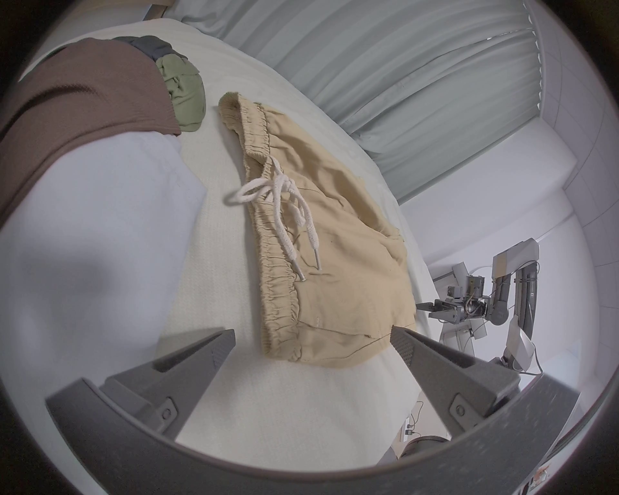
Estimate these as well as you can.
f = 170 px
For the point at (213, 150) and the point at (208, 272), how much farther from the camera is the first, in cm? Round it. Digits only.

4

Can you measure the point at (299, 211) to the point at (256, 376), in cm? Round it. Digits only.

14

Does the point at (262, 178) lie farther from the camera than the point at (256, 376)?

Yes.

Depth of the point at (411, 133) from the viewer, in cm? Round it. Digits only.

113

nearer the camera? the point at (299, 211) or the point at (421, 222)

point at (299, 211)

Straight-line distance, the point at (411, 133) to the point at (213, 150), in cm? Round it. Digits only.

166

How far is the point at (208, 272) located from the point at (262, 178), in cm? Round it. Digits only.

10

